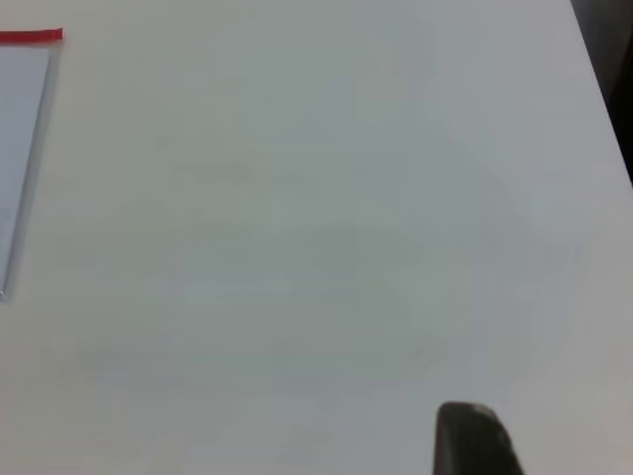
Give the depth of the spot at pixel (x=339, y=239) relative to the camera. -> Approximately 50.2 centimeters.
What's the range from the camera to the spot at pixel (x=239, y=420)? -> Approximately 43.1 centimeters.
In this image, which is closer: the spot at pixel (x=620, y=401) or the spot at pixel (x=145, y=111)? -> The spot at pixel (x=620, y=401).
